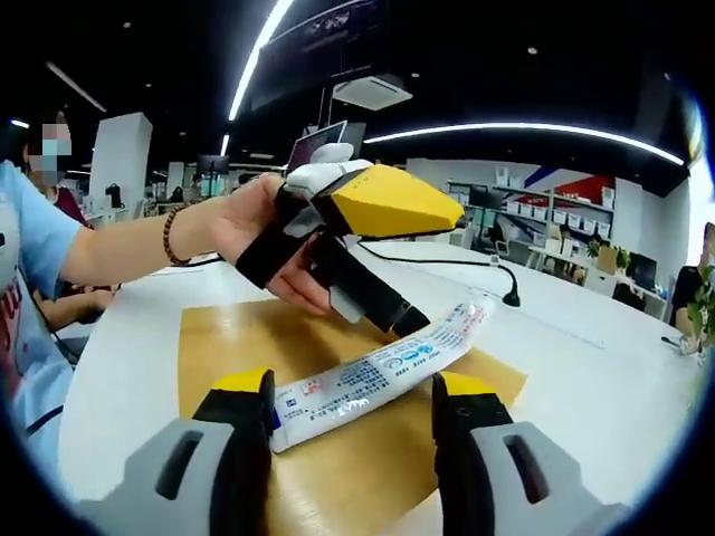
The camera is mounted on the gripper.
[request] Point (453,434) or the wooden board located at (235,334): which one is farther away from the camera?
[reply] wooden board located at (235,334)
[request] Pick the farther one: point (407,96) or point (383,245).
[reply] point (407,96)
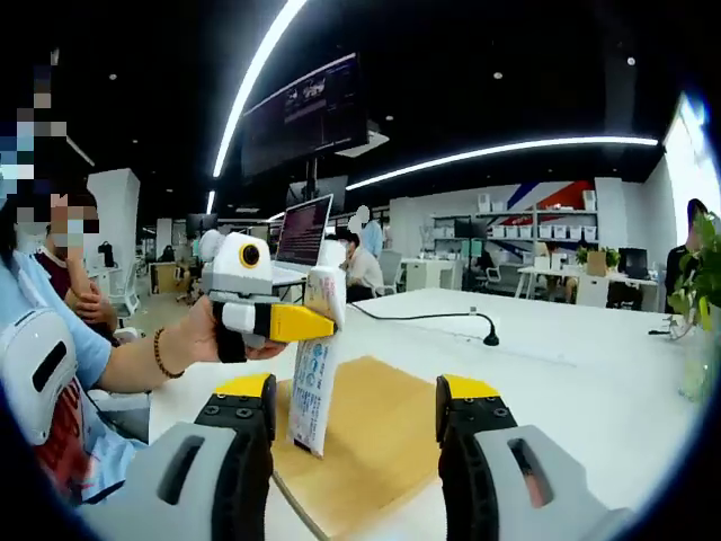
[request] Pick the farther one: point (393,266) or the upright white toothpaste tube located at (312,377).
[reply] point (393,266)
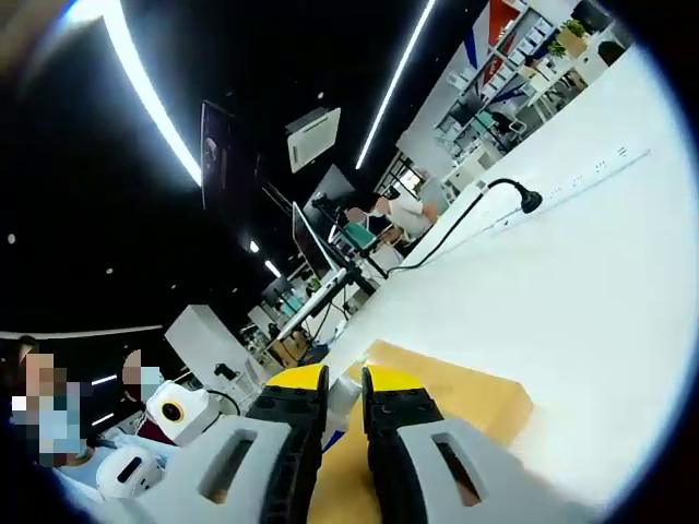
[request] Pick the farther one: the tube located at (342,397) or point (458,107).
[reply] point (458,107)
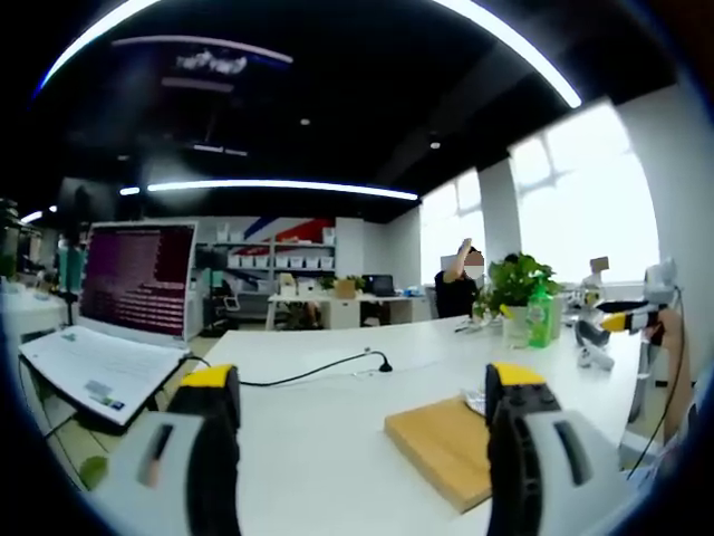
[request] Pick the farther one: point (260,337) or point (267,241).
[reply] point (267,241)
